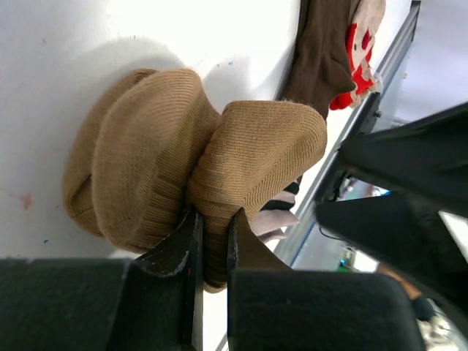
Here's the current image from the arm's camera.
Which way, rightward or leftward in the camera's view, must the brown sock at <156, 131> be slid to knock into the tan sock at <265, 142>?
rightward
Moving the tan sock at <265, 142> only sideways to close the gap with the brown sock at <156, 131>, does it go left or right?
left
